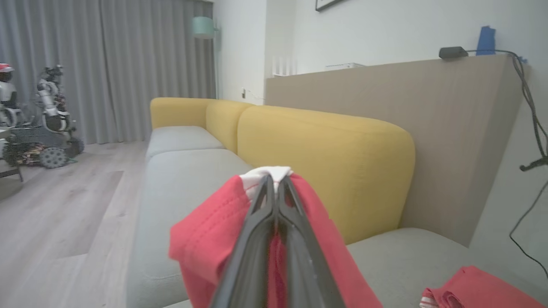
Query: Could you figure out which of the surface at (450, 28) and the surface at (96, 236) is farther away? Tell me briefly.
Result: My answer is the surface at (96, 236).
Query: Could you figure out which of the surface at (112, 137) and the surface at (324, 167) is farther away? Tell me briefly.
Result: My answer is the surface at (112, 137).
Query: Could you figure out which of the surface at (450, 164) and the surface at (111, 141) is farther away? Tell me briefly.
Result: My answer is the surface at (111, 141).
